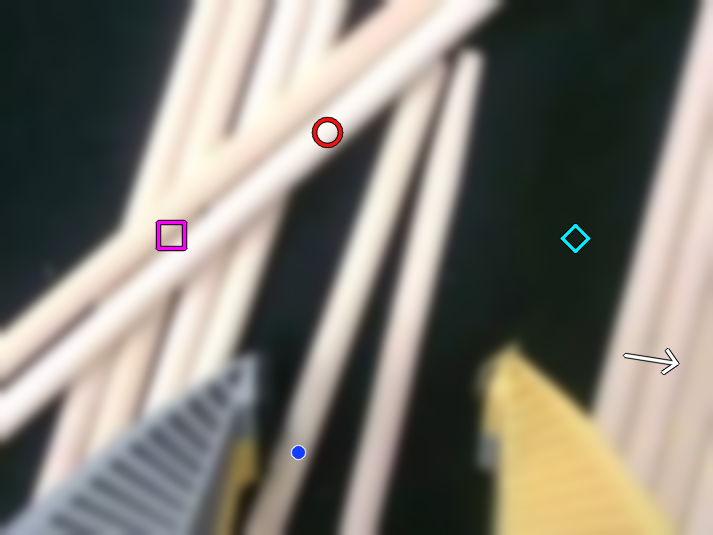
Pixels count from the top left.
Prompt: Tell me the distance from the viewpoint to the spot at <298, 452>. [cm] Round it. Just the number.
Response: 13

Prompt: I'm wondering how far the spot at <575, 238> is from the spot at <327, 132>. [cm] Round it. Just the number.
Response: 4

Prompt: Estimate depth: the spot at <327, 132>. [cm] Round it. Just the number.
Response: 12

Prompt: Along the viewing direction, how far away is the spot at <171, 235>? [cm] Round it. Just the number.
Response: 13

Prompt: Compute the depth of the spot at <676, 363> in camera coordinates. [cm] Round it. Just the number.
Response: 13

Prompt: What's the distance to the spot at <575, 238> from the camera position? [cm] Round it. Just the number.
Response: 13

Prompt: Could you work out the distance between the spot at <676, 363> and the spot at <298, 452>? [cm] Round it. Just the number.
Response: 6

